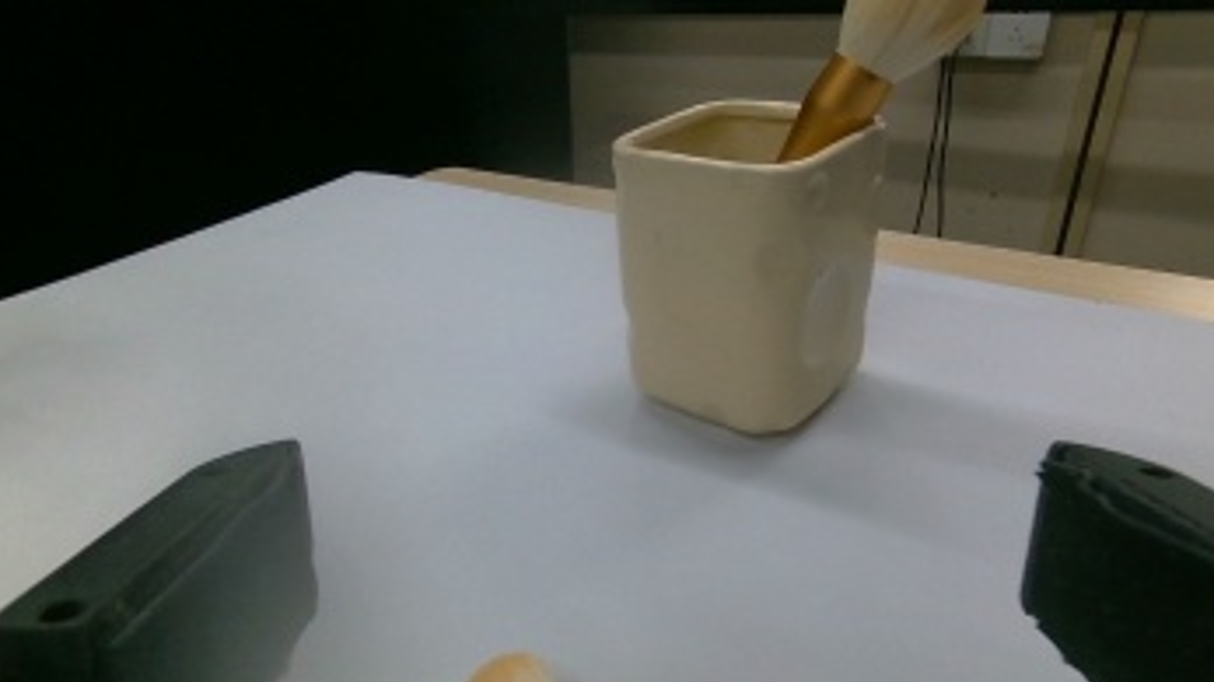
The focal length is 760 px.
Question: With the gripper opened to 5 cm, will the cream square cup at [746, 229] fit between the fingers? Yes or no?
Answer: no

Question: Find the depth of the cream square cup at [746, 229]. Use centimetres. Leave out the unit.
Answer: 24.9

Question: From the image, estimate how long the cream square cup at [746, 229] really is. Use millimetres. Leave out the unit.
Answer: 136

